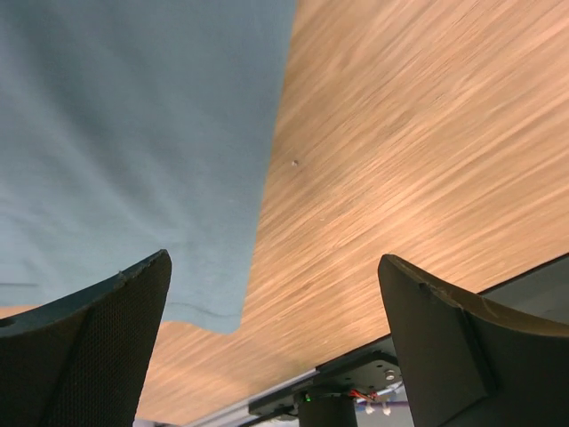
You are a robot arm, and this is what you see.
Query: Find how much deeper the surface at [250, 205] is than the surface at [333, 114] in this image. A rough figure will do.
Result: approximately 36 mm
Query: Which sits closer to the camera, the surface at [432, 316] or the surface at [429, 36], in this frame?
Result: the surface at [432, 316]
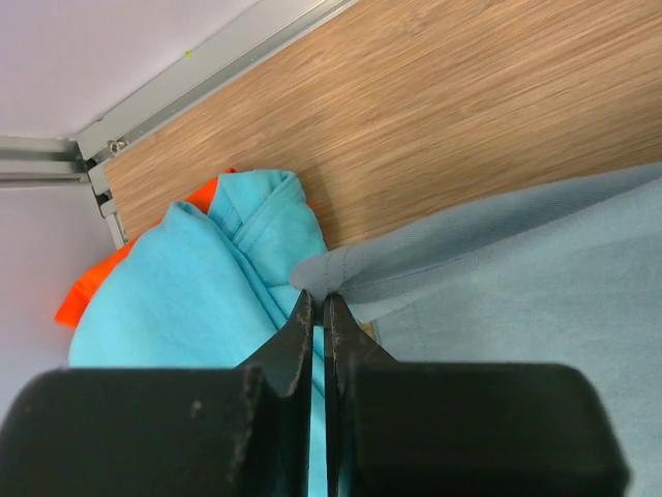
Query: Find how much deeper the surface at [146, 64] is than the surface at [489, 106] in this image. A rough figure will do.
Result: approximately 84 mm
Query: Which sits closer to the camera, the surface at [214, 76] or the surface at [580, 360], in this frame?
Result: the surface at [580, 360]
